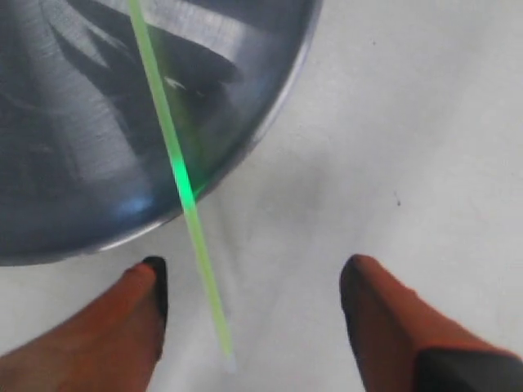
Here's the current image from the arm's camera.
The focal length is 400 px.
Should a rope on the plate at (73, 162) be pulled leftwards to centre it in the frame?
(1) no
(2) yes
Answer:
1
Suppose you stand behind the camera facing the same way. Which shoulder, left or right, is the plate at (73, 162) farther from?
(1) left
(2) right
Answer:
2
